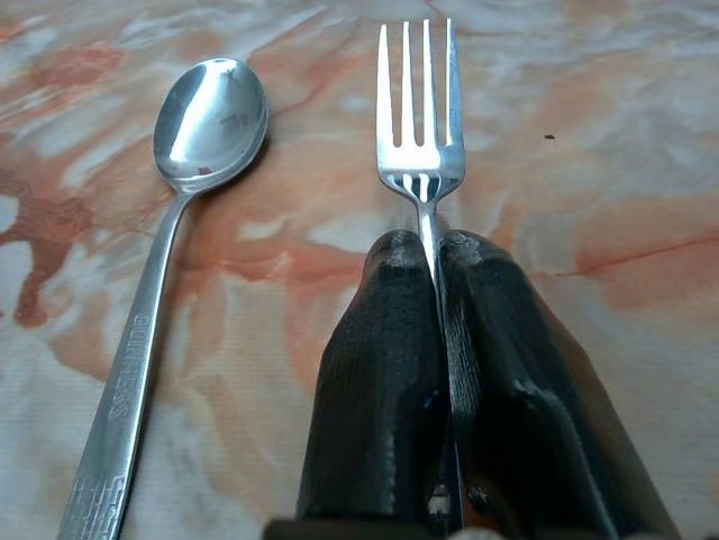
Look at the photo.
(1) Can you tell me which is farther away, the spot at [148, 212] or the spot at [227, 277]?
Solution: Between the spot at [148, 212] and the spot at [227, 277], the object deeper in the scene is the spot at [148, 212].
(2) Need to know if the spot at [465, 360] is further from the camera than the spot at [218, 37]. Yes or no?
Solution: No.
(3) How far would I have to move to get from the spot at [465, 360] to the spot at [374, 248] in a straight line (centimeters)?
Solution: Measured in 3D, the distance from the spot at [465, 360] to the spot at [374, 248] is 4.3 centimetres.
